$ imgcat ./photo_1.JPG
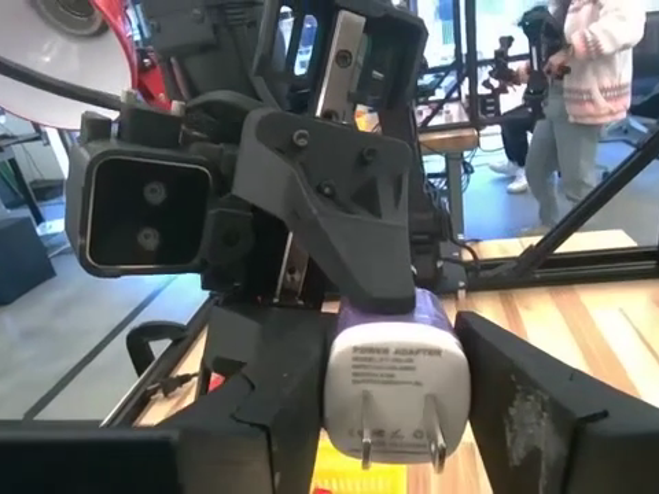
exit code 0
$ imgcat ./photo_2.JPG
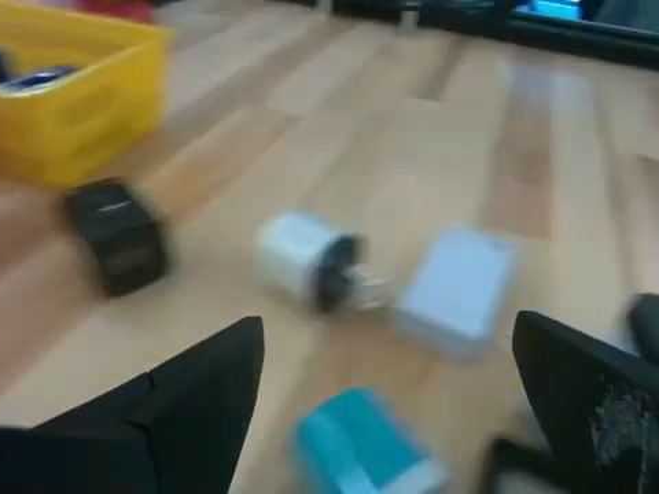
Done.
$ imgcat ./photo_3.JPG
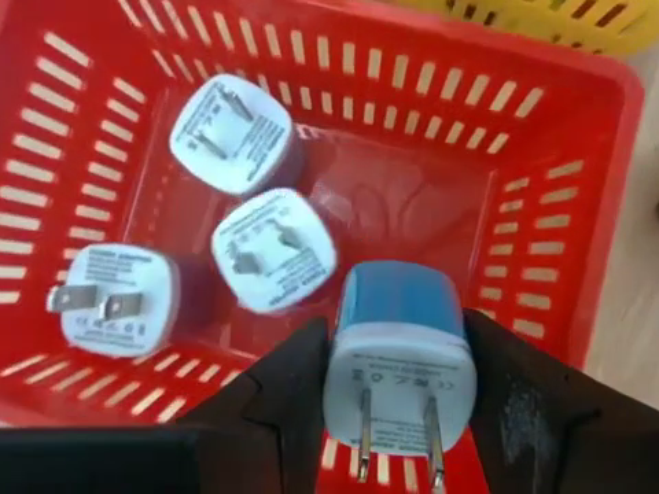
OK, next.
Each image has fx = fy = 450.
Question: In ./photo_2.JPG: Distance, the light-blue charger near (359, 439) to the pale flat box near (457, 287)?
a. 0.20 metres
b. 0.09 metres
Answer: b. 0.09 metres

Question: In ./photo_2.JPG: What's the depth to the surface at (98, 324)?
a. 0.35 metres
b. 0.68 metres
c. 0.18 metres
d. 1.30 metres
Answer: c. 0.18 metres

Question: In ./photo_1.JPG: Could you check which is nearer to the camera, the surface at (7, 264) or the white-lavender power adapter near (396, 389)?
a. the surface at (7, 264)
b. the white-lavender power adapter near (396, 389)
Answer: b. the white-lavender power adapter near (396, 389)

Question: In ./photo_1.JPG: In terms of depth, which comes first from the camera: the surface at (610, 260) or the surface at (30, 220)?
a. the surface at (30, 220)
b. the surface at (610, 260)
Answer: b. the surface at (610, 260)

